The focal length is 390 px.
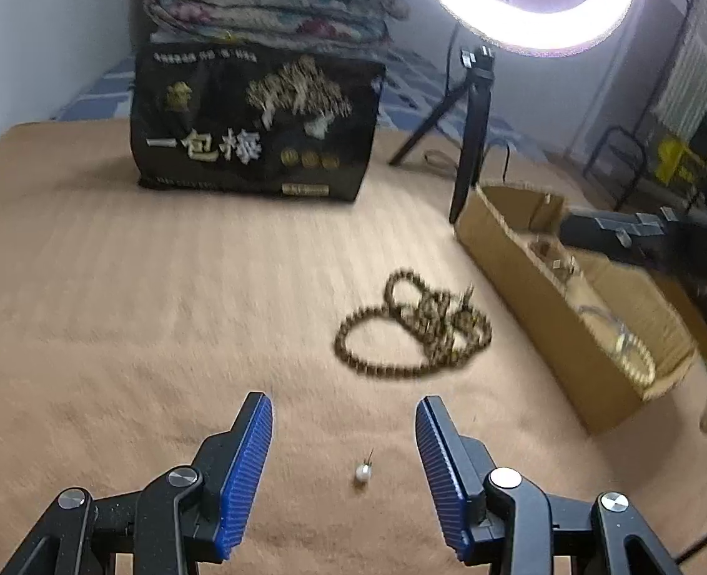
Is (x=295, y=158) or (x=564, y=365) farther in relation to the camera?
(x=295, y=158)

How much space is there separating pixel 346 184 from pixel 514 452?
288mm

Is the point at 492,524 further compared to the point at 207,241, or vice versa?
the point at 207,241

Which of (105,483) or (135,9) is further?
(135,9)

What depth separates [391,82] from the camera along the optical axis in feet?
2.876

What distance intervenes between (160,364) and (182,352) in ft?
0.057

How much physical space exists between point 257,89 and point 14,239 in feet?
0.885

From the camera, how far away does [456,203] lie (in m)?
0.424

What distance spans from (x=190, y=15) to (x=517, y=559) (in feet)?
3.811

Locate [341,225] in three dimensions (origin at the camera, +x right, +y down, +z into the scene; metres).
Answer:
(-0.012, -0.060, 0.367)

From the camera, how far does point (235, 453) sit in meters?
0.083

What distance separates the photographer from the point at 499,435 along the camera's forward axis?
0.242 meters

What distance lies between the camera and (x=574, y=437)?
0.828ft

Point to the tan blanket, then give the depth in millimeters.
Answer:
(90, 319), 227 millimeters

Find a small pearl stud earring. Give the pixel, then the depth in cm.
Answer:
(362, 472), 20.1 cm

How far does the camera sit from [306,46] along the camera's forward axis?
37.59 inches

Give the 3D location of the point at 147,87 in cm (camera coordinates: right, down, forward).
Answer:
(-18.8, -18.8, 28.4)

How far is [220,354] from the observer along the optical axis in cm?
23.9

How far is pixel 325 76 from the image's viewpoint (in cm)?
31.4
